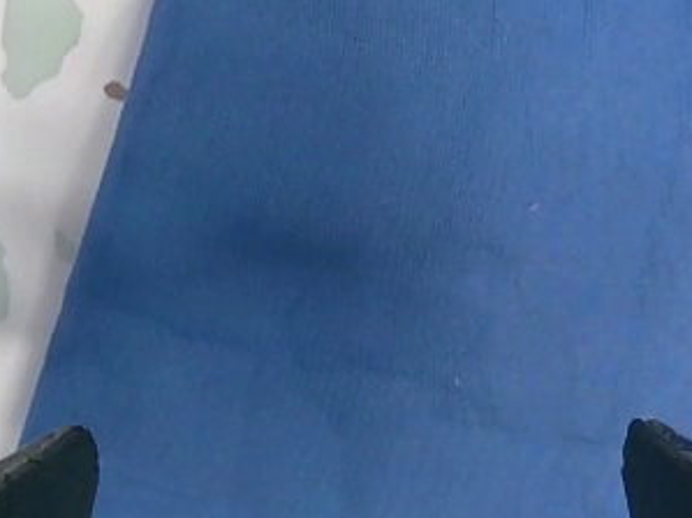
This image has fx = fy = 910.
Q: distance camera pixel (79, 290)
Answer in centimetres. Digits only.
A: 16.9
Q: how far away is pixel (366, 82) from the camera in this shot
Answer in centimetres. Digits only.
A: 16.8
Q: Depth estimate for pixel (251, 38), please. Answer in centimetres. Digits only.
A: 16.1
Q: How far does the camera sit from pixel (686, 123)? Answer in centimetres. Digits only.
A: 18.5
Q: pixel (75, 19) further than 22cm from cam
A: No
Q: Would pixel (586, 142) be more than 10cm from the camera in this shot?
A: Yes
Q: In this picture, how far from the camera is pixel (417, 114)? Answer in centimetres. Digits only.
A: 17.2
